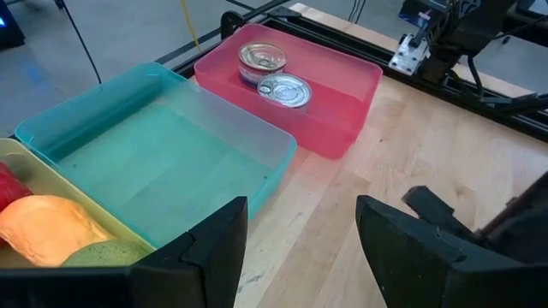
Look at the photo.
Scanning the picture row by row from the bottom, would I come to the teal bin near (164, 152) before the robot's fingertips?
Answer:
no
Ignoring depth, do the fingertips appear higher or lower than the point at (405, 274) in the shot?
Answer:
higher
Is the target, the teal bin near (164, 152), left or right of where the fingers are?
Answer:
left
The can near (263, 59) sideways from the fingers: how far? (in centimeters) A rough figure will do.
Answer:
3cm left
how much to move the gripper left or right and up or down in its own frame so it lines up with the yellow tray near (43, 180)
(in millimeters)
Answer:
243mm left, 60mm down
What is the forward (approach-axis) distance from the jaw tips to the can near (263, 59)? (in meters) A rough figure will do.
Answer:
0.40m
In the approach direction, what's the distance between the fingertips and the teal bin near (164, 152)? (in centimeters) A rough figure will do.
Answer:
25cm
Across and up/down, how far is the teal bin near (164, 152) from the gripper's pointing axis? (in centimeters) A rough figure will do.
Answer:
16cm left, 7cm down
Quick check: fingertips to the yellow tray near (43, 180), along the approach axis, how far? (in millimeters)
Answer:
152mm
